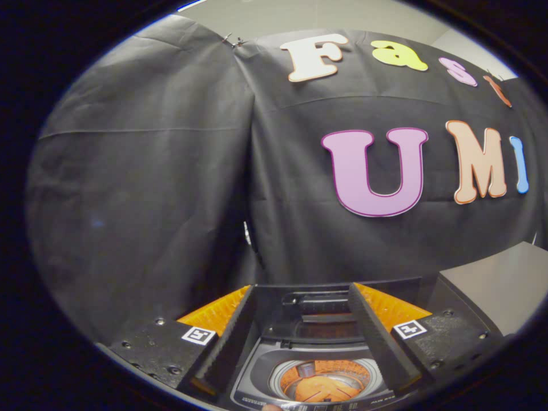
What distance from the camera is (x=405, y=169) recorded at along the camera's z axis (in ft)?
1.343

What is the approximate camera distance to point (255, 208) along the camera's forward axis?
507mm

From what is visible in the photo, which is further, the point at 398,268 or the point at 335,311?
the point at 398,268

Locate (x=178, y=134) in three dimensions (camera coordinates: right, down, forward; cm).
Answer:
(-24.0, -19.8, 38.7)

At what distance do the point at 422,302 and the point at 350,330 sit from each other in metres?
0.361

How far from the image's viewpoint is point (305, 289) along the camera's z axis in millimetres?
290

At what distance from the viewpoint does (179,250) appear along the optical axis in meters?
0.362

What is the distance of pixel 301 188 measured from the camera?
1.782 ft

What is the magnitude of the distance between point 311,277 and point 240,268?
0.230 m

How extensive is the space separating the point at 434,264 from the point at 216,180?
696mm

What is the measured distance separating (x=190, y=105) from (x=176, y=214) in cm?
32.5

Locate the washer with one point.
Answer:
[313, 374]

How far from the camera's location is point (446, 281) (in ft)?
0.633

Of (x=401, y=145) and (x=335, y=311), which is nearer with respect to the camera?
(x=335, y=311)

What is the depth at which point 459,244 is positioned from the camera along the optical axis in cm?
35.5

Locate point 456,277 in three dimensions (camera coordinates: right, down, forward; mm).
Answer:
(307, 142, 180)

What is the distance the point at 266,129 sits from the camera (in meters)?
0.525

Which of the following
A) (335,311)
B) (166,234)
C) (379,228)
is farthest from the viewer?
(379,228)
